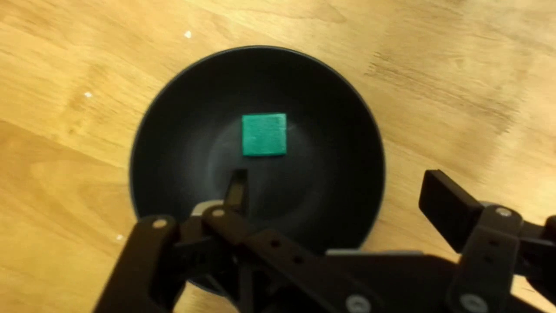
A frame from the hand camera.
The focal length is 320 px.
the bowl span across (mm): 168
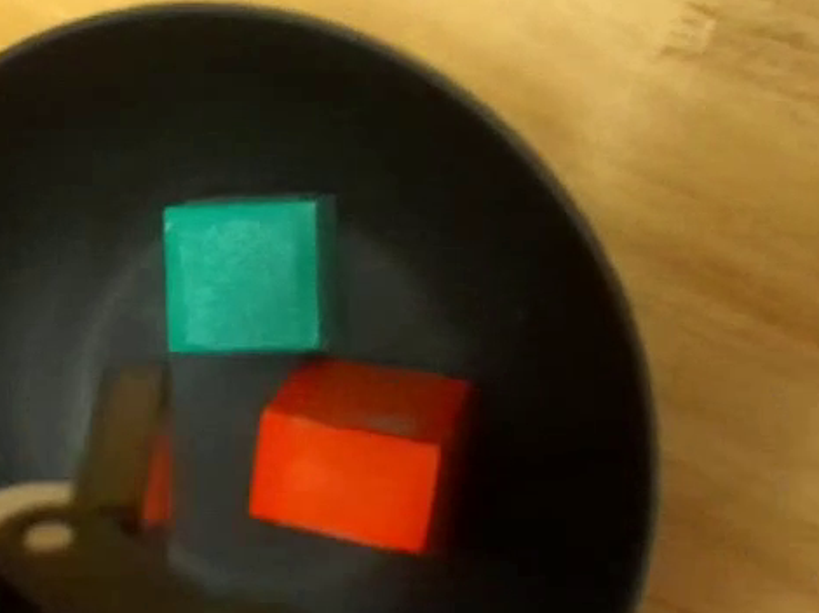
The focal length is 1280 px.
the orange block at pixel (351, 479) span across (mm): 39
